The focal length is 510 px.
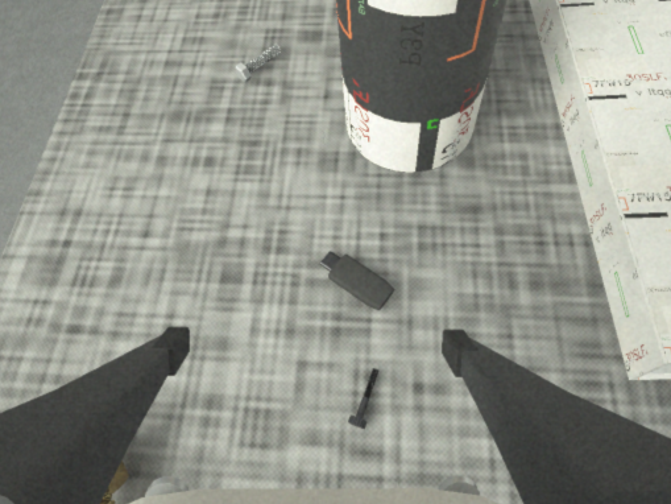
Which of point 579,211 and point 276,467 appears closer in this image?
point 276,467

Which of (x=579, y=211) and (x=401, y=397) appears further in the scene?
(x=579, y=211)

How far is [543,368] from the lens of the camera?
0.213 m

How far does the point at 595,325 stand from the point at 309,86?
0.619 feet

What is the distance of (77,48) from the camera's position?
1.665m

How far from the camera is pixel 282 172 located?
263mm

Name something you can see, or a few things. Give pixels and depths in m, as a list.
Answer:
- bolt (364,403): 0.208 m
- book (665,136): 0.221 m
- plug (357,280): 0.229 m
- can (419,25): 0.171 m

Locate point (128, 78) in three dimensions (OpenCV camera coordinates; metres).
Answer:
(-0.122, -0.102, 0.299)

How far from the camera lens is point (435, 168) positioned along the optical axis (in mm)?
252

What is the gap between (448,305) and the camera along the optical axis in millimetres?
227

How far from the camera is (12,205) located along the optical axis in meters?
1.417

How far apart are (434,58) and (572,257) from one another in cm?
11.2

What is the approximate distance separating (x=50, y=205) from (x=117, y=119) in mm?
60

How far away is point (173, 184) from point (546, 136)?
0.635ft

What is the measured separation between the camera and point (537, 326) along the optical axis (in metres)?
0.220

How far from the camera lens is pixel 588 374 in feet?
0.691

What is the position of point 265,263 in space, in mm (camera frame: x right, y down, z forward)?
(-33, 5, 242)
